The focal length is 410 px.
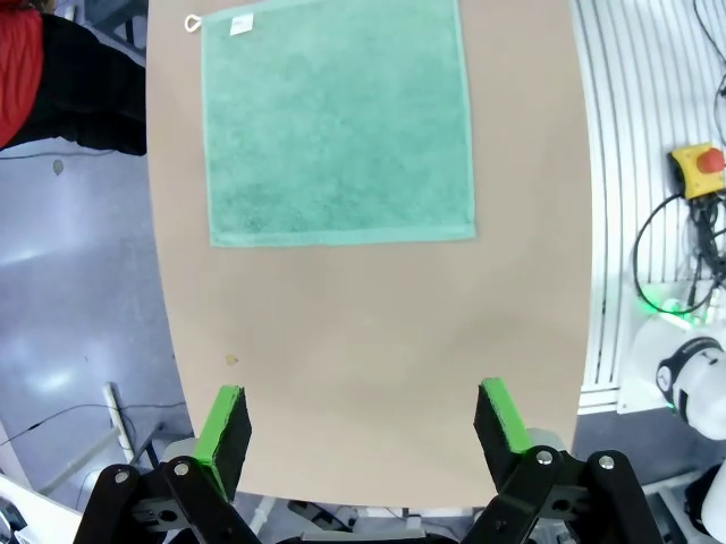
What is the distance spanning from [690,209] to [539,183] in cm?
36.3

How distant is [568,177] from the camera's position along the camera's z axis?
0.447 meters

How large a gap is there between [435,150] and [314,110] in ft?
0.513

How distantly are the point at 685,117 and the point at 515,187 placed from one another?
0.412 meters

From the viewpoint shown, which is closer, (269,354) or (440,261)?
(440,261)

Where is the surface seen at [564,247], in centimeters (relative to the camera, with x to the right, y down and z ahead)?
(25.0, -3.9, 46.6)

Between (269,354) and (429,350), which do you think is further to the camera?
(269,354)

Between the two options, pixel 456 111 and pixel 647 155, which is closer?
pixel 456 111

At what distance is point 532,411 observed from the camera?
51.9cm

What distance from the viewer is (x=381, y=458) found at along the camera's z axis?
1.878 feet

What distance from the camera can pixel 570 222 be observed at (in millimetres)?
459

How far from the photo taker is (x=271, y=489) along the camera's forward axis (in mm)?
621

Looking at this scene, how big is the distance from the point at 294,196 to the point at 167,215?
201 mm

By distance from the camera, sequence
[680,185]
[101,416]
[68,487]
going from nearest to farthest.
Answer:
[680,185] < [101,416] < [68,487]

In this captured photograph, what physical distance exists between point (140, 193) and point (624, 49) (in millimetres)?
1701

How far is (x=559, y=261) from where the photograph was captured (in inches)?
18.54

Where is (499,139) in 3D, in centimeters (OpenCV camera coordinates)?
(16.4, -16.6, 45.3)

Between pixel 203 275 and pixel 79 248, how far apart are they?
1.568m

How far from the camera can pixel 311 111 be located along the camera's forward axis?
48.1 centimetres

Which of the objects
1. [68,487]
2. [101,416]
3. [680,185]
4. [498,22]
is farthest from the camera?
[68,487]

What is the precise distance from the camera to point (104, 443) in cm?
168.6

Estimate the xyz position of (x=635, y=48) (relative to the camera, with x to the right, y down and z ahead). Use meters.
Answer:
(0.458, -0.387, 0.498)

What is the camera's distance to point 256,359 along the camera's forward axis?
56.9 centimetres
